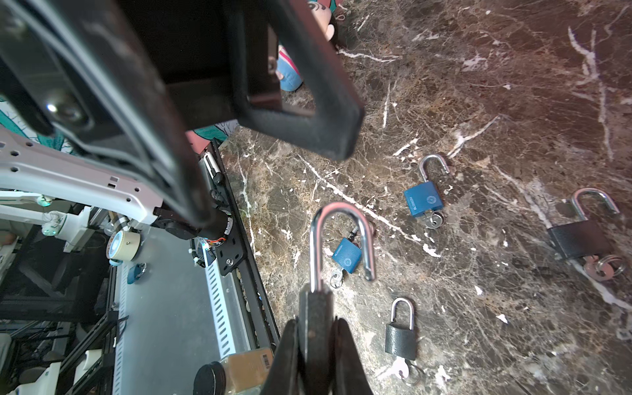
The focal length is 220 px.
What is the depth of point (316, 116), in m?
0.061
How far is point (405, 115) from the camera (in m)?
0.348
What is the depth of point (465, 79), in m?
0.315
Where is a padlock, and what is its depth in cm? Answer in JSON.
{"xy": [400, 346], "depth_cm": 24.5}
